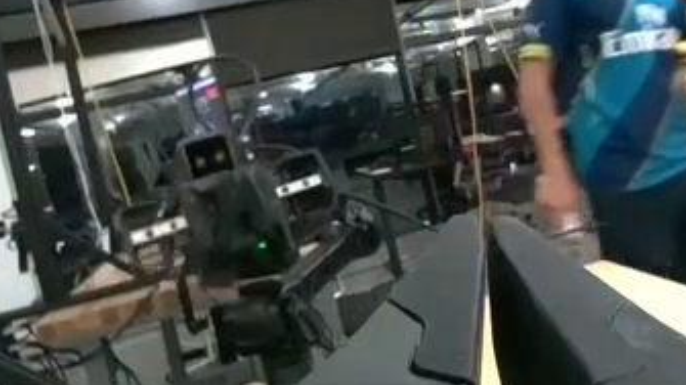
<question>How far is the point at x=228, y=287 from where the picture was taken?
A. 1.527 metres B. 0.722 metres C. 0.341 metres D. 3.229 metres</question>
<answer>B. 0.722 metres</answer>
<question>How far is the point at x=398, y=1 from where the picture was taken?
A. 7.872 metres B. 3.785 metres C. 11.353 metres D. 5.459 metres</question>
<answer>B. 3.785 metres</answer>
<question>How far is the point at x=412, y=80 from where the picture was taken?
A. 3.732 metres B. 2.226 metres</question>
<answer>A. 3.732 metres</answer>
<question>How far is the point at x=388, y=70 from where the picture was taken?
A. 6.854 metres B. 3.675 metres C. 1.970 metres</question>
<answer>B. 3.675 metres</answer>
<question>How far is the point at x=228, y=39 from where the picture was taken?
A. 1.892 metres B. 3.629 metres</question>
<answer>B. 3.629 metres</answer>
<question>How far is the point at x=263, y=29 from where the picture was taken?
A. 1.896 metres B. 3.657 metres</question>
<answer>B. 3.657 metres</answer>
